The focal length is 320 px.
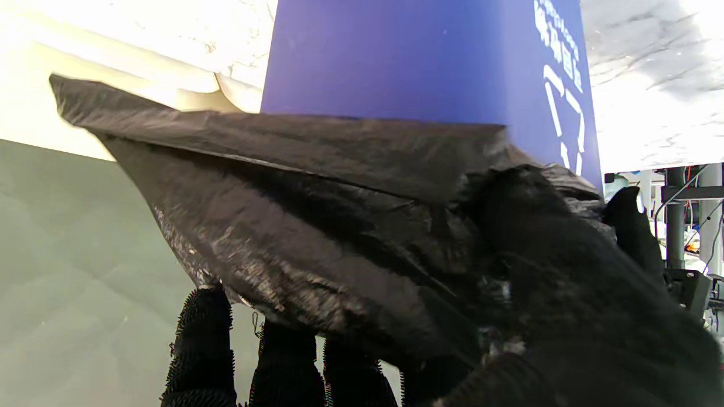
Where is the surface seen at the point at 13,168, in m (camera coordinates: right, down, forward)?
(-0.450, -0.046, 0.397)

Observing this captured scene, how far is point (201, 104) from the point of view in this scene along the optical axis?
1.860 ft

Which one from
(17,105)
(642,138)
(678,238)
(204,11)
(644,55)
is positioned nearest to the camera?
(204,11)

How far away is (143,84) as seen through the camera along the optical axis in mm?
503

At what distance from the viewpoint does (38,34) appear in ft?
1.37

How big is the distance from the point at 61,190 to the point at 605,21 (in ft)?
2.19

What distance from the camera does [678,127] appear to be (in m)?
0.52

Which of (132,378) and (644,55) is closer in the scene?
(644,55)

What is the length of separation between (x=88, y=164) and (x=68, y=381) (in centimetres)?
30.3

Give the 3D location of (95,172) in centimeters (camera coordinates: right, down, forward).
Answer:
(-38.8, -4.5, 45.4)

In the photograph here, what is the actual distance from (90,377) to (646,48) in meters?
0.80

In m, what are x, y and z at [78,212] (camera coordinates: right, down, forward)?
(-0.400, 0.013, 0.439)

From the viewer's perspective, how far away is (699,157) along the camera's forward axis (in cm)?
65.9

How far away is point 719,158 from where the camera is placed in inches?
25.89

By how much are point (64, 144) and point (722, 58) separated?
2.625ft

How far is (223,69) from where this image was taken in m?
0.43

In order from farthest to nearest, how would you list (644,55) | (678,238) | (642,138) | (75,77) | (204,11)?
(678,238), (642,138), (75,77), (644,55), (204,11)

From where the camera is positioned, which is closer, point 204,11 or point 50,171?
point 204,11

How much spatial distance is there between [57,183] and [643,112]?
842mm

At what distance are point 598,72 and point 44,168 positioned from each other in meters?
0.72

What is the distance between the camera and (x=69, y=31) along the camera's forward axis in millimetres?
429

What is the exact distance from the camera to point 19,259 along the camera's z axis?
1.291 ft

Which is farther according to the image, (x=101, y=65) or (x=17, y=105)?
(x=101, y=65)
